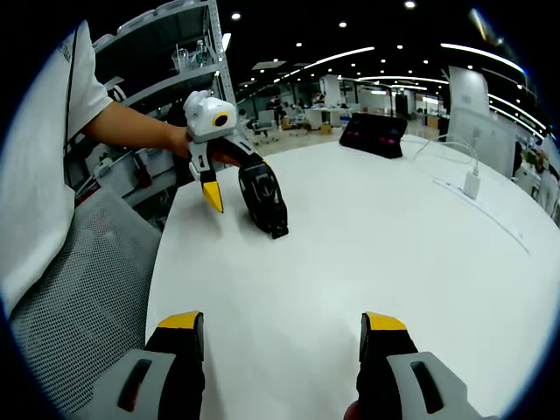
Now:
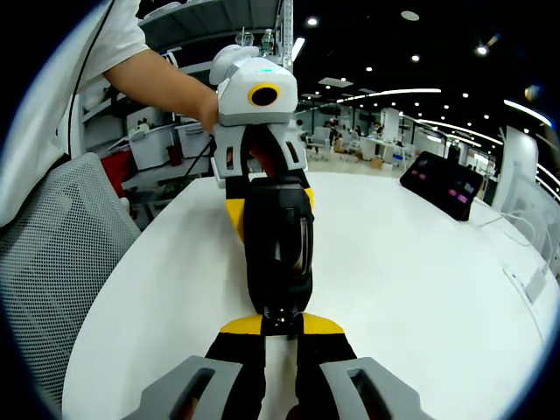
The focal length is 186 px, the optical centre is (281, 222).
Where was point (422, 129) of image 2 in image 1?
[363, 86]
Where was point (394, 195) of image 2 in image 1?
[335, 155]
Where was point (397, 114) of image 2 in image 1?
[336, 78]
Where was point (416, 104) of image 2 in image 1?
[353, 65]
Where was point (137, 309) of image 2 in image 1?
[191, 268]
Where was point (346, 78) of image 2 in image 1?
[278, 58]
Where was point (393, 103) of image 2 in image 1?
[329, 70]
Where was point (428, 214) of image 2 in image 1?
[363, 161]
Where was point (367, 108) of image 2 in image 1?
[304, 80]
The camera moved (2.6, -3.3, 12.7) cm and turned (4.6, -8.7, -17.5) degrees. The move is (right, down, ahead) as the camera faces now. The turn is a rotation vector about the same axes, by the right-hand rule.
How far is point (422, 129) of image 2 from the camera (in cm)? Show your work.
Match in image 1: (363, 86)
Lens distortion: too large to triangulate
Estimated depth ≈ 368.5 cm
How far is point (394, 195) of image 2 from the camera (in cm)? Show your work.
Match in image 1: (335, 155)
Lens distortion: too large to triangulate
Estimated depth ≈ 37.9 cm
